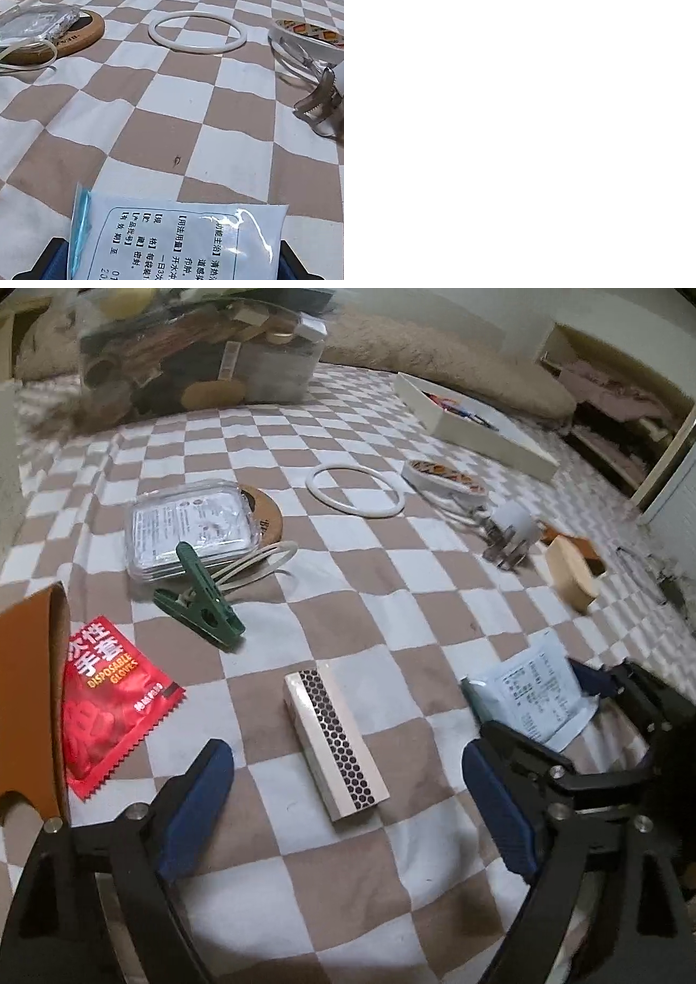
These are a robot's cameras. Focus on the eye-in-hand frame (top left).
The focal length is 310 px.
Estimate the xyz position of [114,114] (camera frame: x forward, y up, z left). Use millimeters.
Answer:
(167, 14, 32)

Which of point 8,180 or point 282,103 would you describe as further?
point 282,103

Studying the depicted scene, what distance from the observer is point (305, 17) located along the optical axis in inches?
12.32

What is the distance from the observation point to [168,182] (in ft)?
0.442

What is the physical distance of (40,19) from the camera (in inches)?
9.27

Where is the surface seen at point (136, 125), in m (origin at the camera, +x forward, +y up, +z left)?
(0.162, 0.008, 0.019)

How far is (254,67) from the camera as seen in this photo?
8.34 inches

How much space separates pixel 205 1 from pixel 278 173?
240mm

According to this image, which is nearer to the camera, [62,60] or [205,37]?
[62,60]

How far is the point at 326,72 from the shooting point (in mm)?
155

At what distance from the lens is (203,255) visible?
98mm

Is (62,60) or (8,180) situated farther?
(62,60)

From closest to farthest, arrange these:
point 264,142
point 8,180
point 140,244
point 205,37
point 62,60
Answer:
point 140,244, point 8,180, point 264,142, point 62,60, point 205,37

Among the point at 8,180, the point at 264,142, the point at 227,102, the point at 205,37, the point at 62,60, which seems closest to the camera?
the point at 8,180

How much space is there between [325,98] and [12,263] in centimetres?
17.9

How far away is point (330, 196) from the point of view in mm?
131

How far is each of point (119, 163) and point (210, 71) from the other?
0.099 m

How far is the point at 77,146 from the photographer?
148 mm

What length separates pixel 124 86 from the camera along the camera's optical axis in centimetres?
18.8

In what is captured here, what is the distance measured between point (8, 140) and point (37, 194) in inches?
1.66

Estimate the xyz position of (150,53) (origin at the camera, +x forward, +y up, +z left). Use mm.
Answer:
(221, 64, 16)

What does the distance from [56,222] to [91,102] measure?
8.0 cm

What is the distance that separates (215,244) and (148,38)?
7.28 inches
